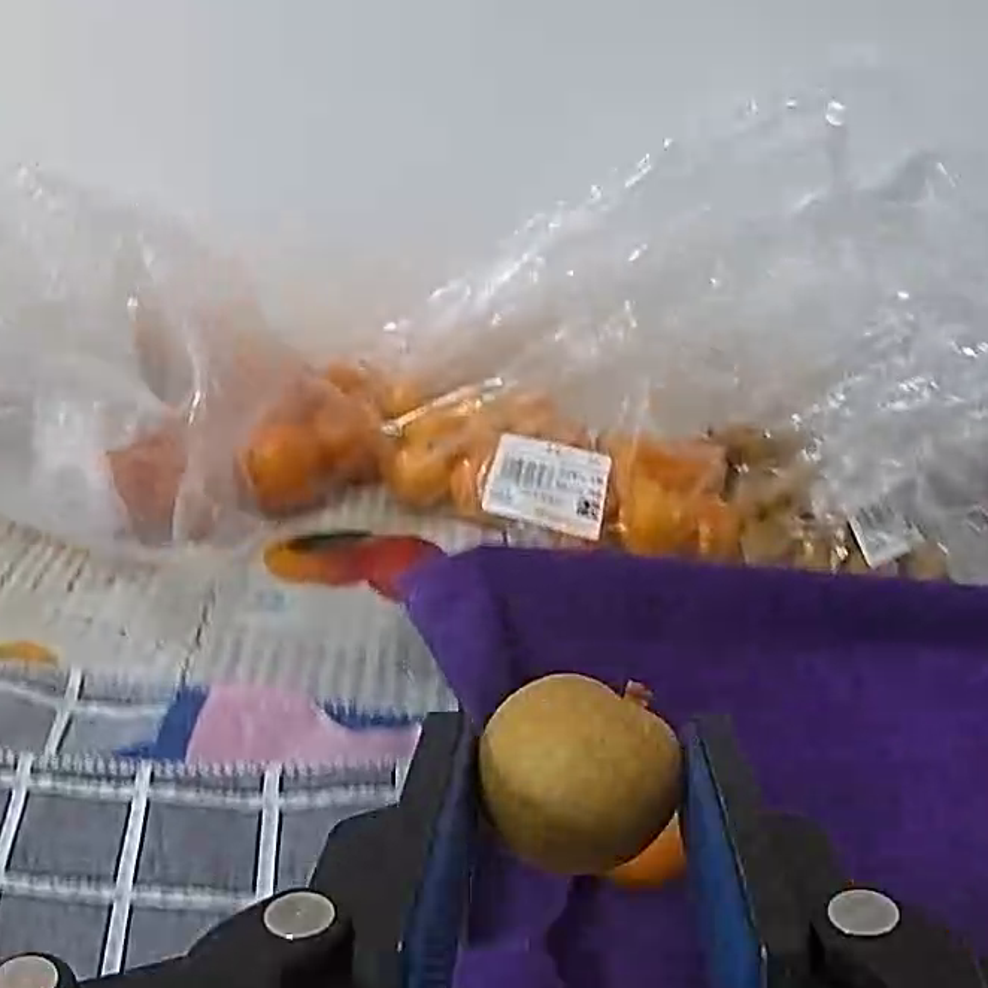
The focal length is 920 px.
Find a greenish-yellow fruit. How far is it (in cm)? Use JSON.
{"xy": [578, 773], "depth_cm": 10.6}
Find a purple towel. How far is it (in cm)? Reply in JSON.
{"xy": [909, 720], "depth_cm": 33.9}
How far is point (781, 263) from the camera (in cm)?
42.4
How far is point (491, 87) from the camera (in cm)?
41.6
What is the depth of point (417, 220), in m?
0.44
